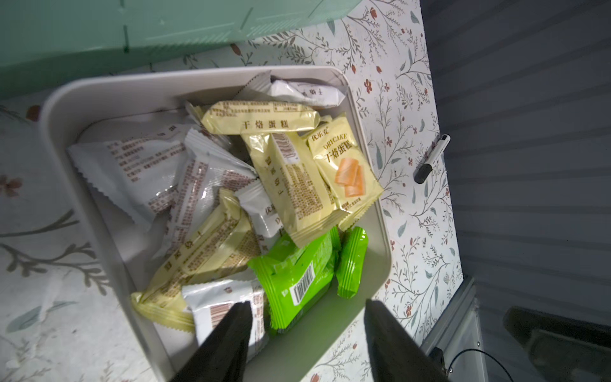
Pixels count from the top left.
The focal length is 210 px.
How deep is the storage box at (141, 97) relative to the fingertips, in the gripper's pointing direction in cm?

About 6.0 cm.

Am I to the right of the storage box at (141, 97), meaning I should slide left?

Yes.

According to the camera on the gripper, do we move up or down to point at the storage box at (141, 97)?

Up.

